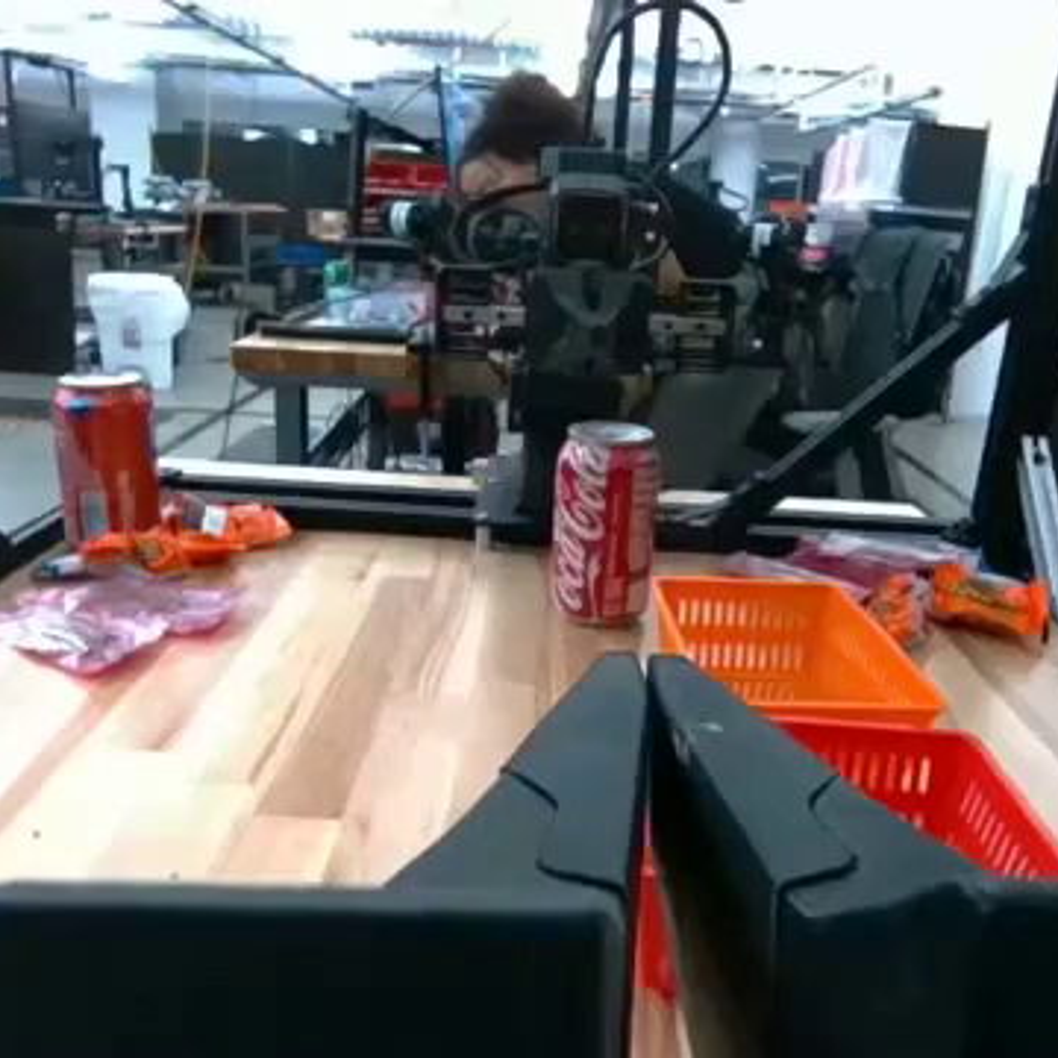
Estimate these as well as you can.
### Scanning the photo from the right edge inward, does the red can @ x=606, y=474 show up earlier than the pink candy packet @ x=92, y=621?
Yes

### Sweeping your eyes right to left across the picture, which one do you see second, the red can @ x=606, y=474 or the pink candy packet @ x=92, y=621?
The pink candy packet

